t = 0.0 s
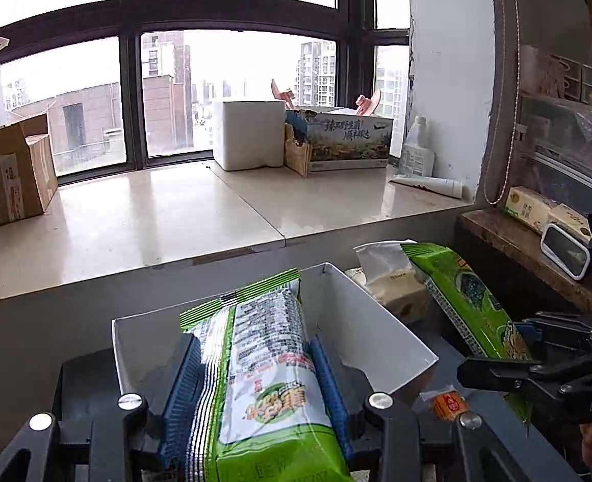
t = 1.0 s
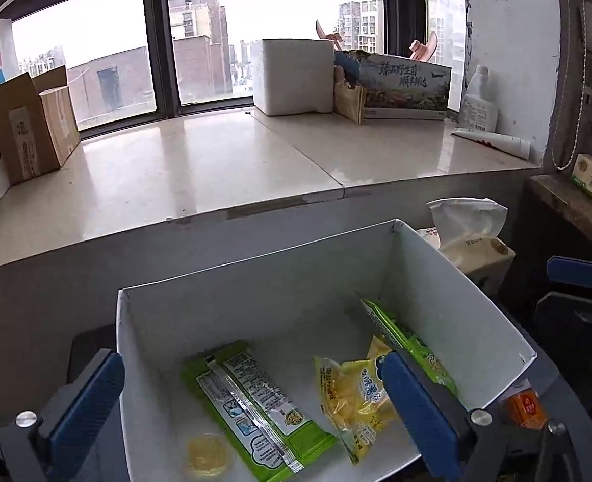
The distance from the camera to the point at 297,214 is thirty-six centimetres.
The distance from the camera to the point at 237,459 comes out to twenty-two centimetres.
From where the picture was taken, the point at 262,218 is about thirty-four centimetres away.
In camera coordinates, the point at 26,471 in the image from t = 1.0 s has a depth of three centimetres.
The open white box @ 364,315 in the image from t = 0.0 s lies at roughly thirty-eight centimetres from the camera.
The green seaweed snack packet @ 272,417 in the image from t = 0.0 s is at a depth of eight centimetres.
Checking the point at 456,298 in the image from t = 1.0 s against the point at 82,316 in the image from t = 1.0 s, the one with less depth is the point at 456,298 in the image from t = 1.0 s.
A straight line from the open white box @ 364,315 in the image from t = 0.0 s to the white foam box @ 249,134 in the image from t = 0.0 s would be fifty-five centimetres long.
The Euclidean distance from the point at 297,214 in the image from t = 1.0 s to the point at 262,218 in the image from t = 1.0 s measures four centimetres.
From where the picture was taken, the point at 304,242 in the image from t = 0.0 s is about forty-eight centimetres away.
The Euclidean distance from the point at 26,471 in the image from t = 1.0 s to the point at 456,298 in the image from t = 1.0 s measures thirty-one centimetres.
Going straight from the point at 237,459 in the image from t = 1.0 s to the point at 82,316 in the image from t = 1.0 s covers twenty-five centimetres.
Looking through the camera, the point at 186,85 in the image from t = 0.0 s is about eighty centimetres away.
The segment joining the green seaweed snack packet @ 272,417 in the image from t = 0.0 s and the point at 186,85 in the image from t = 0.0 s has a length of ninety-four centimetres.
